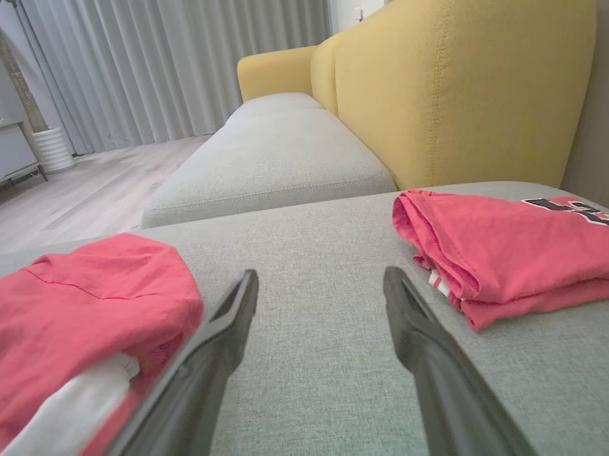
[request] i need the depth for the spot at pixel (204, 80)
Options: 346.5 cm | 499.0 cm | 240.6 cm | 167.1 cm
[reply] 346.5 cm
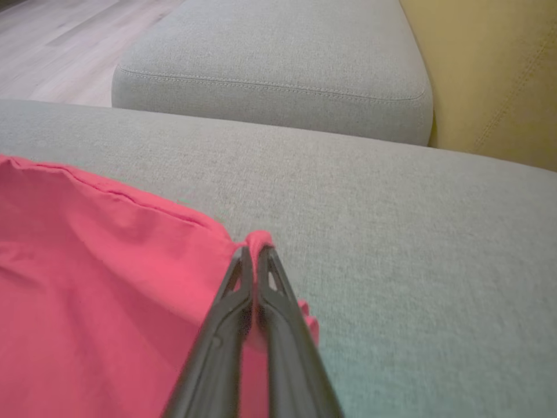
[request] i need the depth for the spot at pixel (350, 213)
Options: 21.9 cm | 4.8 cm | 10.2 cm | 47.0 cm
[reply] 21.9 cm
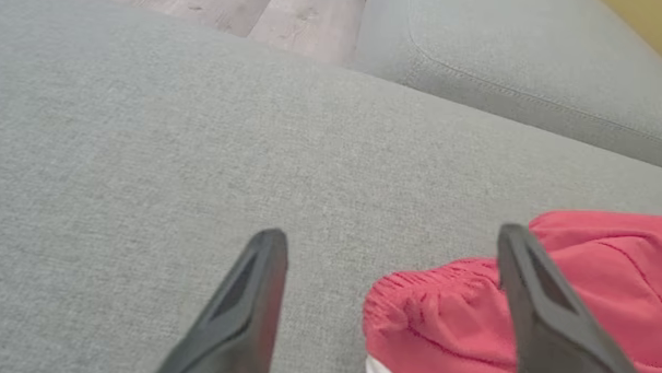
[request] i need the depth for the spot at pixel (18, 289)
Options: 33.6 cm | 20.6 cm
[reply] 20.6 cm
